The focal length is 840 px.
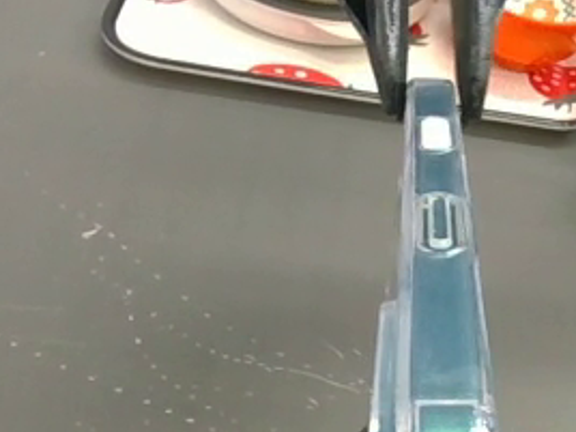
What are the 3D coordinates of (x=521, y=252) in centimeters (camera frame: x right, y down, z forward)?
(14.3, 2.2, 50.6)

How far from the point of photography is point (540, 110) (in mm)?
598

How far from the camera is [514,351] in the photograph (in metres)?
0.450

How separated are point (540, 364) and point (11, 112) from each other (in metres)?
0.358

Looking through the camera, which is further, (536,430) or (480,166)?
(480,166)

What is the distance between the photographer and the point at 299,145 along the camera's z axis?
561 mm

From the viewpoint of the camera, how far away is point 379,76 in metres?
0.206

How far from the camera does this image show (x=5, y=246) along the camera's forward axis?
1.586 ft

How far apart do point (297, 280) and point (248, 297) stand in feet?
0.100

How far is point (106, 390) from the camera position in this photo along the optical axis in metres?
0.418

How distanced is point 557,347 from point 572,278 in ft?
0.190

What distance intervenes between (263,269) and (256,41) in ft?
0.694

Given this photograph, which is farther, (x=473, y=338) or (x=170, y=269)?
(x=170, y=269)

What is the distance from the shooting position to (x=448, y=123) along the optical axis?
139 millimetres

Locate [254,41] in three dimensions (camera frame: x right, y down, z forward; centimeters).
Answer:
(-2.1, -12.1, 62.8)

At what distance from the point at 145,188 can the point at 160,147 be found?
38 mm

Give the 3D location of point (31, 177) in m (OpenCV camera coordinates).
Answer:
(-0.146, -0.020, 0.523)

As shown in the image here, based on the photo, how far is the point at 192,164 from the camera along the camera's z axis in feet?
1.775

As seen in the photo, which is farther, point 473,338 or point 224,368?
point 224,368

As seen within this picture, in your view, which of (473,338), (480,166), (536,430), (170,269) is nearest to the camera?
(473,338)

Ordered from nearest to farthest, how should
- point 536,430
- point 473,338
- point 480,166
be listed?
point 473,338 < point 536,430 < point 480,166

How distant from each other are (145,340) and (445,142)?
13.09 inches

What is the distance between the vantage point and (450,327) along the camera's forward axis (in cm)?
9.3
